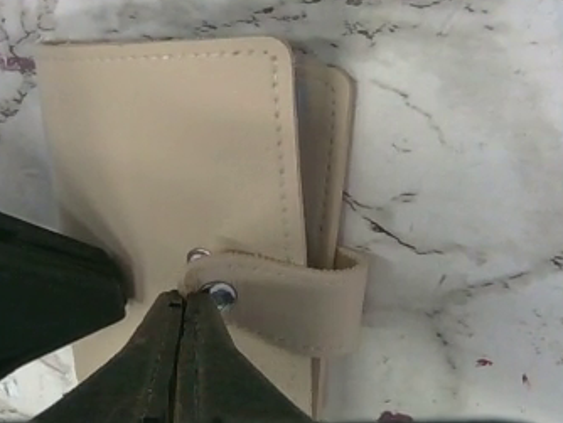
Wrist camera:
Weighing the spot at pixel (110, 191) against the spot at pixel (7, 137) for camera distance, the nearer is the spot at pixel (110, 191).
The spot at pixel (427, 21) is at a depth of 133 mm.
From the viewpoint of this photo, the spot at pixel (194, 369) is 96 mm away.
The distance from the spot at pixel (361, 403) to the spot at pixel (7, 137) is 125 mm.
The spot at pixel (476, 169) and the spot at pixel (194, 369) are 74 mm apart.
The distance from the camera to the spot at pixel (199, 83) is 136 mm.
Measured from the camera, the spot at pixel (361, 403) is 169 mm away.
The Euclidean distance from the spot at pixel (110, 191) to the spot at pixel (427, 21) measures 81 mm.
